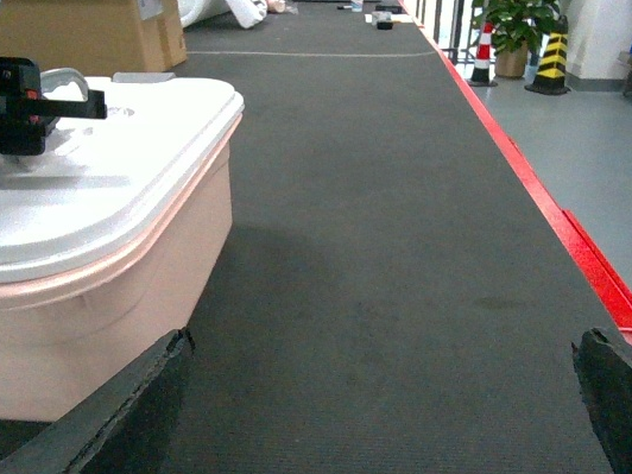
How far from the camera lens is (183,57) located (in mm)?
1401

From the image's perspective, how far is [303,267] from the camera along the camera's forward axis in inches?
19.64

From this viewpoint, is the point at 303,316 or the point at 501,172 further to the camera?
the point at 501,172

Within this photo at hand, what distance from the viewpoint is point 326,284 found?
0.474 meters

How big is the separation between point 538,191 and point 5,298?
623 millimetres

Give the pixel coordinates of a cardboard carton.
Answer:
[82,5]

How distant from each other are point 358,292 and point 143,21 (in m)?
1.005

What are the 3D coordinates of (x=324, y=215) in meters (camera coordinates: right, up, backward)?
(0.011, 0.027, -0.598)

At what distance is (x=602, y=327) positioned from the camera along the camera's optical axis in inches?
16.16

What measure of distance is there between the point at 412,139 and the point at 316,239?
0.371 metres

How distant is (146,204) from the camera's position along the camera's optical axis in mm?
288

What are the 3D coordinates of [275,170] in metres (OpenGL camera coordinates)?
(-0.062, 0.100, -0.721)

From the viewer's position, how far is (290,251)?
527 mm

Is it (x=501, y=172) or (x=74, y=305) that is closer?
(x=74, y=305)

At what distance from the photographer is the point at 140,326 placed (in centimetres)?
31.3

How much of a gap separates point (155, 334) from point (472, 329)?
262mm

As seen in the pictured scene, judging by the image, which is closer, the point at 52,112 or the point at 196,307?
the point at 52,112

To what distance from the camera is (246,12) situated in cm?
193.4
